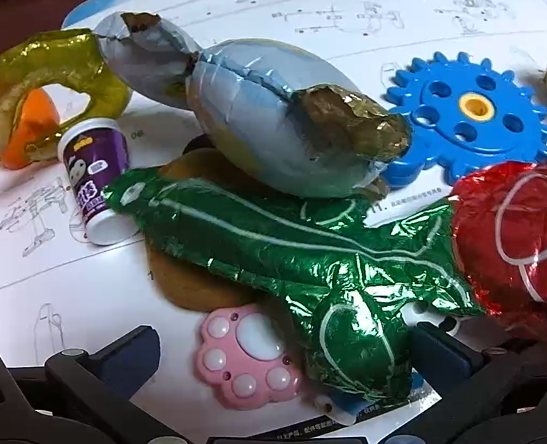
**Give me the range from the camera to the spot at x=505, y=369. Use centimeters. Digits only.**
7.9

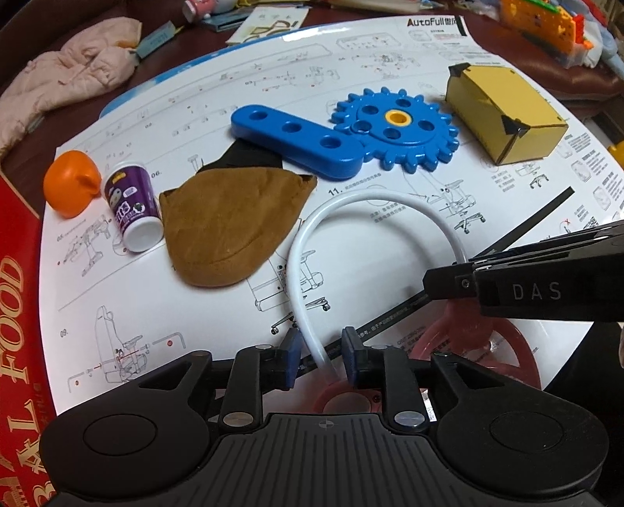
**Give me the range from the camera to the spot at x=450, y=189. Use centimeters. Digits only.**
22.6

